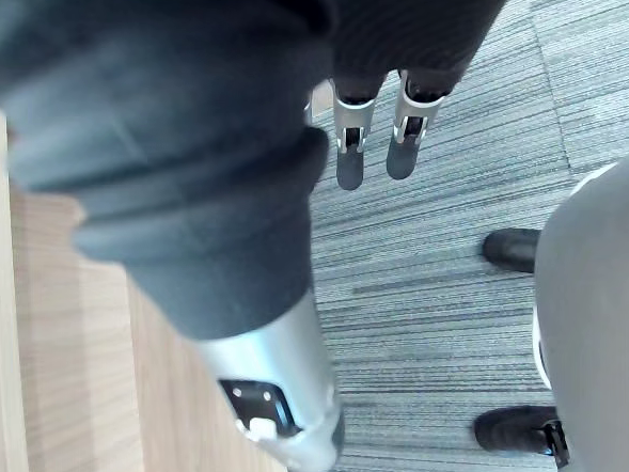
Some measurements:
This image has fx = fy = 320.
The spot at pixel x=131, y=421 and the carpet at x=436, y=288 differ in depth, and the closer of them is the carpet at x=436, y=288.
